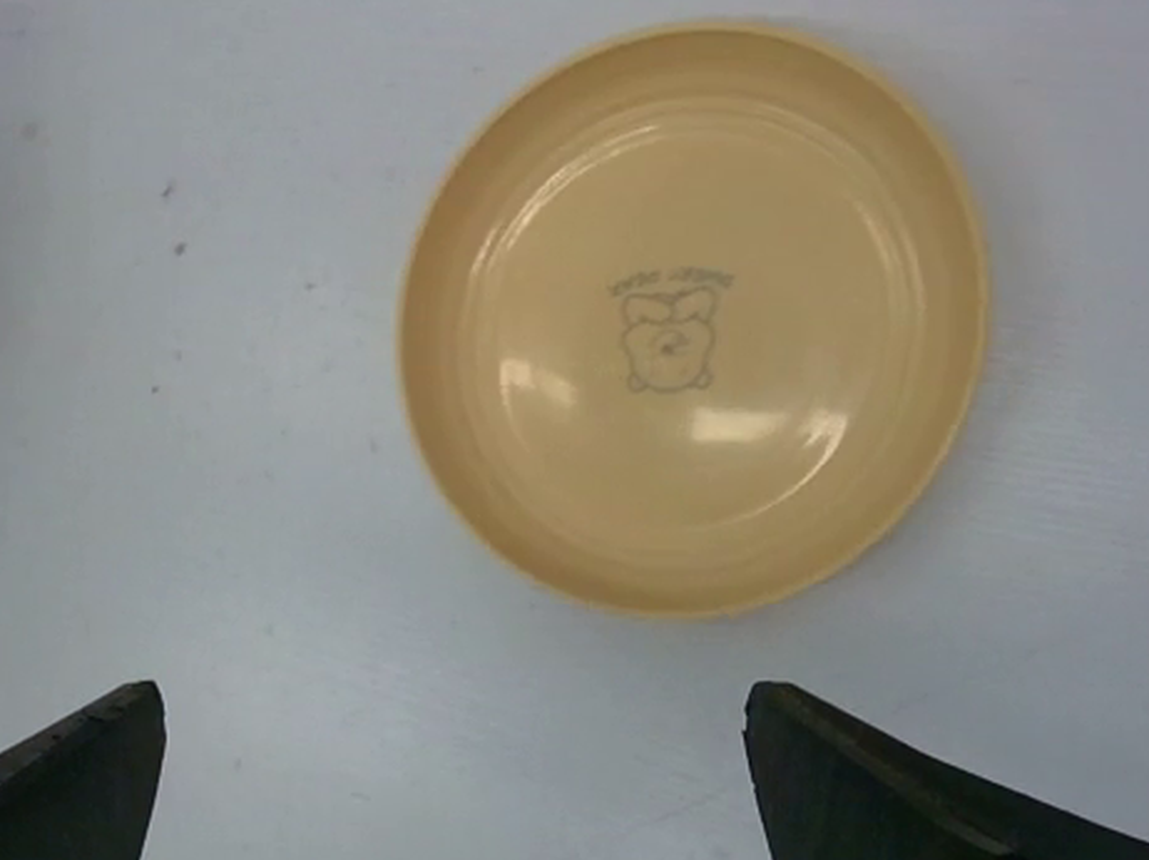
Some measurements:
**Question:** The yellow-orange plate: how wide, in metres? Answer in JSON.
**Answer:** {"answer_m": 0.199}

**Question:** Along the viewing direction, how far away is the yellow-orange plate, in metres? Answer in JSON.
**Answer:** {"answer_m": 0.344}

